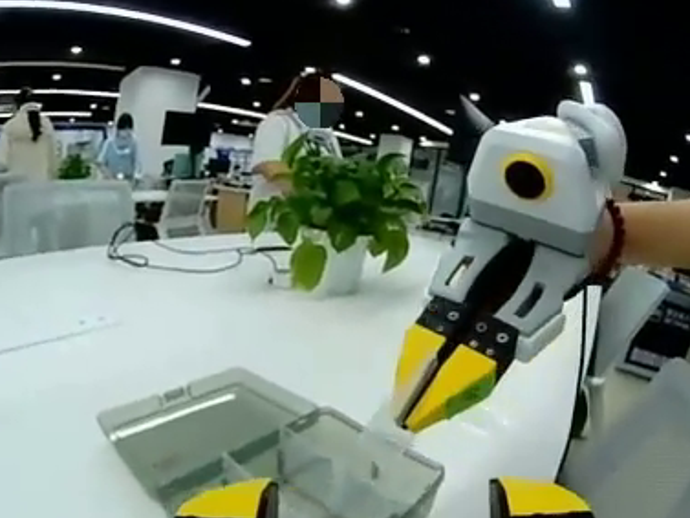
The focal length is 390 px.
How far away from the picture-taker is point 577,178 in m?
0.164

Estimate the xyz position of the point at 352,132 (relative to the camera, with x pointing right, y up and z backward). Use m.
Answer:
(0.086, 1.972, -5.794)

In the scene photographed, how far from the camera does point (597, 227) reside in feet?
0.596

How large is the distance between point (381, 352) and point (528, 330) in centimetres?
38.2

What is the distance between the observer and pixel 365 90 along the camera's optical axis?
537.1cm

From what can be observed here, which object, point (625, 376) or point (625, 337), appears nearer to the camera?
point (625, 337)

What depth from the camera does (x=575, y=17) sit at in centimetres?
260.8

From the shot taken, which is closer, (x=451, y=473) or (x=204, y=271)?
(x=451, y=473)

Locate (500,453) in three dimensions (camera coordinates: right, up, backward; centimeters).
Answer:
(15.2, -18.9, -32.3)

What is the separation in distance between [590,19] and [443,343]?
3.961 metres

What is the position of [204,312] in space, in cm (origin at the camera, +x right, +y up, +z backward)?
(-23.2, -8.1, -60.0)

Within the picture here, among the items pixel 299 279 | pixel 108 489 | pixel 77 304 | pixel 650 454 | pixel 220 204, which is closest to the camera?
pixel 650 454

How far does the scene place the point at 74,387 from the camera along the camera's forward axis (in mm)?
327

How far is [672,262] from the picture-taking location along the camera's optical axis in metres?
0.224

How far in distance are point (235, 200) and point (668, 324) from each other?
4.443m

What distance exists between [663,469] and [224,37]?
5.031 m

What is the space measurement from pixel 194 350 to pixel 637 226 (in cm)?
49.3

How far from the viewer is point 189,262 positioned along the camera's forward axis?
906mm

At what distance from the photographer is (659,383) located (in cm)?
23.7

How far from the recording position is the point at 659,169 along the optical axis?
4454 mm

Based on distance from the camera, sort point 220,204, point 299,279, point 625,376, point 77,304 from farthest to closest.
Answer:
point 220,204 > point 625,376 > point 299,279 > point 77,304

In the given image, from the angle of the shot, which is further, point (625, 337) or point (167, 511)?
point (625, 337)

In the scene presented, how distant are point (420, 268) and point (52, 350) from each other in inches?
40.81
